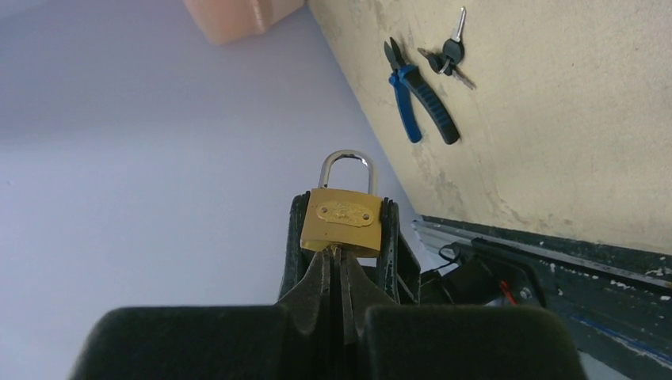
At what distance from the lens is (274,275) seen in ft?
2.411

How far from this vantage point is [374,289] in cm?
9.7

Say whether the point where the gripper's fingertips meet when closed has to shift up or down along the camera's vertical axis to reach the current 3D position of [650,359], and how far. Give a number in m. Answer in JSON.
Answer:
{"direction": "down", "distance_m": 0.109}

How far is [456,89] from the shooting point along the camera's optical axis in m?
0.361

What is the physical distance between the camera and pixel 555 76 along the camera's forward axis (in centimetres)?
23.9

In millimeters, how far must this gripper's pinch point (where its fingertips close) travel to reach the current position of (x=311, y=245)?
17

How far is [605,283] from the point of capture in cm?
29.2

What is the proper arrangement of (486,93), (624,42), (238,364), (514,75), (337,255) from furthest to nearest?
(486,93) → (514,75) → (624,42) → (337,255) → (238,364)

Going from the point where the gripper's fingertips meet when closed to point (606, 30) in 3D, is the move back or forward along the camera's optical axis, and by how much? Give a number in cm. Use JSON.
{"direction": "forward", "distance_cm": 4.5}

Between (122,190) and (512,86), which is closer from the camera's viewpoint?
(512,86)

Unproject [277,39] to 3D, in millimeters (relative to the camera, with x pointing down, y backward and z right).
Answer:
(-325, -719, -136)

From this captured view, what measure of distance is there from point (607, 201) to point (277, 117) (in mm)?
602

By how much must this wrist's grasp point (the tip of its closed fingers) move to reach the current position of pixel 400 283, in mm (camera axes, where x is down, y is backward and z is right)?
(23, -43, 34)

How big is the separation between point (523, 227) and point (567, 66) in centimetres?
19.5

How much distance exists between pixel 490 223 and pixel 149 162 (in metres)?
0.647

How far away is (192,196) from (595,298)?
2.229 feet

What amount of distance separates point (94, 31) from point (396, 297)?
2.697 ft

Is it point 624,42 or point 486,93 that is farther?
point 486,93

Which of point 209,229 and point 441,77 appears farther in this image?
point 209,229

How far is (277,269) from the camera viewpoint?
735 millimetres

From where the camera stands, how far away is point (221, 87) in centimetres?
71.0

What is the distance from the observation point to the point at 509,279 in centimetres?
43.3

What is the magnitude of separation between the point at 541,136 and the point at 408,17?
19.9 cm

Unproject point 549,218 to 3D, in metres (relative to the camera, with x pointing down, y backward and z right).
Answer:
(0.022, -0.324, 0.197)

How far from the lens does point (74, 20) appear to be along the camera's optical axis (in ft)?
2.215

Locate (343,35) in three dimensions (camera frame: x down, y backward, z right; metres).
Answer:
(-0.279, -0.600, 0.002)

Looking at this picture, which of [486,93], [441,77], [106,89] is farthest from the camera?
[106,89]
